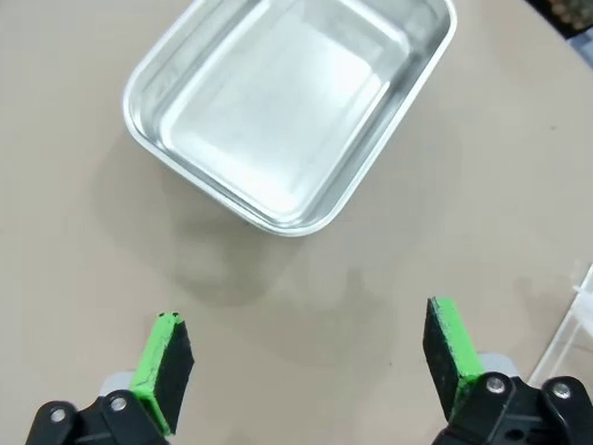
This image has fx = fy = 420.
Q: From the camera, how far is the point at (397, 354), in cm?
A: 25.3 cm
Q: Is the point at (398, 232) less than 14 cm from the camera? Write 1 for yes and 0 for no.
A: 0
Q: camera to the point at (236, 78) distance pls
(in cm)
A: 25.8 cm
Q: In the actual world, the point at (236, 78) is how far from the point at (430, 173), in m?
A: 0.143 m
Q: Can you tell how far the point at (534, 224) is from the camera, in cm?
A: 28.1 cm
